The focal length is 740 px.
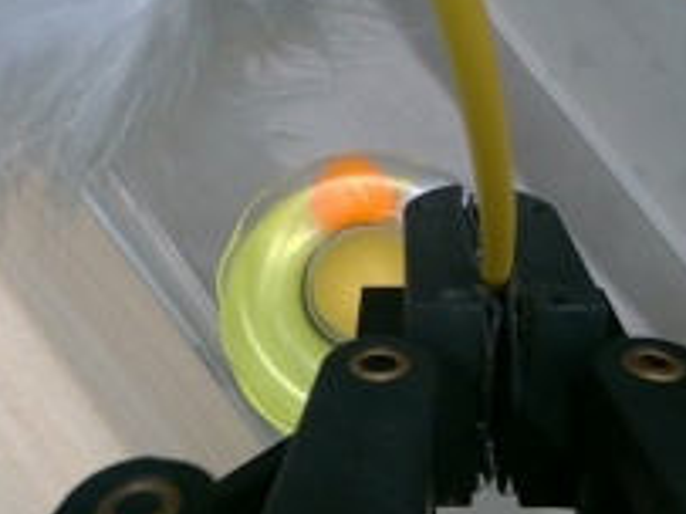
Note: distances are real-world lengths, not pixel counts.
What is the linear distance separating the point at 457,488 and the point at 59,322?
416mm

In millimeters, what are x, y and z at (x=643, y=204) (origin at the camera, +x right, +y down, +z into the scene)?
(202, -35, 477)

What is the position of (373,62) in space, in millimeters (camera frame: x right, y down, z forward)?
(21, -131, 486)

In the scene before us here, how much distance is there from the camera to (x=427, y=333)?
0.273ft

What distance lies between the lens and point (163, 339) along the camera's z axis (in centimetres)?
46.0

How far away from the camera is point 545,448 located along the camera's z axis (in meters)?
0.082

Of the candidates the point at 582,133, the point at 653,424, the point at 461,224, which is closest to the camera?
the point at 653,424

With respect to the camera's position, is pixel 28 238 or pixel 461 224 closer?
pixel 461 224

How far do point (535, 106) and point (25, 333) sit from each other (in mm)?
352

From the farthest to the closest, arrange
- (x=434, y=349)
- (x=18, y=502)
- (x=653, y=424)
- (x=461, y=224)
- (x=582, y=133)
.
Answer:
(x=582, y=133), (x=18, y=502), (x=461, y=224), (x=434, y=349), (x=653, y=424)

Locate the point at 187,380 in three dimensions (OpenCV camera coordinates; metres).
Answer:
(-0.092, 0.073, 0.457)

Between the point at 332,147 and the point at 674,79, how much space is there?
0.212m

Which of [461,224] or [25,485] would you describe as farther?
[25,485]

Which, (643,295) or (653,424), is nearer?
(653,424)

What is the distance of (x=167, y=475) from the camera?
6.4 centimetres

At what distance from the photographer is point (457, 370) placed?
0.083 metres

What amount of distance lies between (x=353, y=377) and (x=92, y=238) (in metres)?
0.423

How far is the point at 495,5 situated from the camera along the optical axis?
0.495 m

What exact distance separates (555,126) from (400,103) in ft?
0.351

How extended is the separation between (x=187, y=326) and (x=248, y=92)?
0.153 m

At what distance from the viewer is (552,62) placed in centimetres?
47.8

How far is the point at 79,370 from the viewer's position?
456 mm

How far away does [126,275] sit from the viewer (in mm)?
465
